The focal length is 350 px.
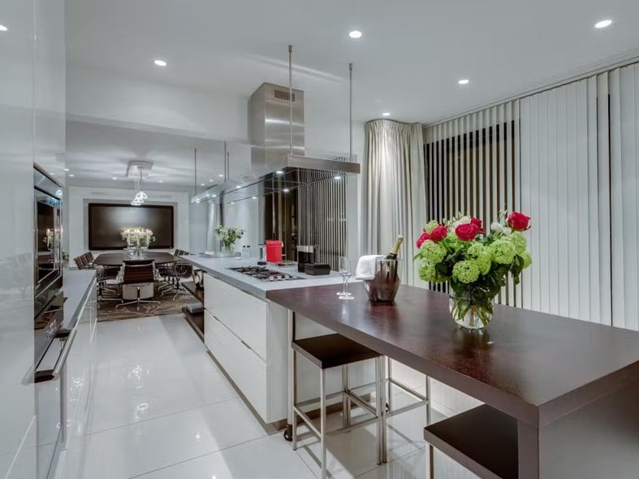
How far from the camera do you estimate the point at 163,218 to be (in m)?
9.81

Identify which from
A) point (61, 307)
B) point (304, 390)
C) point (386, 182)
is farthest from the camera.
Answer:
point (386, 182)

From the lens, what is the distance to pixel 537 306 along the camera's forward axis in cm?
365

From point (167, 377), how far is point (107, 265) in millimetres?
4009

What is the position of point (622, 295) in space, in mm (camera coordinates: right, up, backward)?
(2575, -480, -3037)

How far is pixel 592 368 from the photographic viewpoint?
101cm

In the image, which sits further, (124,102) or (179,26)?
(124,102)

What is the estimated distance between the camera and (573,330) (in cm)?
139

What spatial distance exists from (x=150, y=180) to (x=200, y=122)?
6.35 meters

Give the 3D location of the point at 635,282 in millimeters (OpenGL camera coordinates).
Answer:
(2620, -360, -2966)

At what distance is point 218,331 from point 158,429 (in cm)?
100

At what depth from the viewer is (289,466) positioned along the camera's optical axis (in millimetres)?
1920

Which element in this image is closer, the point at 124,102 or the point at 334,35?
the point at 334,35

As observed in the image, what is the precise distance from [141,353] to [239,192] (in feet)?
6.63

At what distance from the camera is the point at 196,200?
179 inches

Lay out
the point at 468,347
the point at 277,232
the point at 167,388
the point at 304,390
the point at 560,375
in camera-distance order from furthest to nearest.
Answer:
the point at 277,232, the point at 167,388, the point at 304,390, the point at 468,347, the point at 560,375

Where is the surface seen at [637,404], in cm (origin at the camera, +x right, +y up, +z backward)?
(104, -54, -117)

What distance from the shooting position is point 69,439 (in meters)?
1.71

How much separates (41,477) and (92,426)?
4.59ft

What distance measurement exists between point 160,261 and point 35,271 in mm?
5948

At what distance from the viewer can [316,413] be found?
7.86ft

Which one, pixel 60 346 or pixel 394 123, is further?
pixel 394 123

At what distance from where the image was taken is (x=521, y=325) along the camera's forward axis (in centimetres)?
146
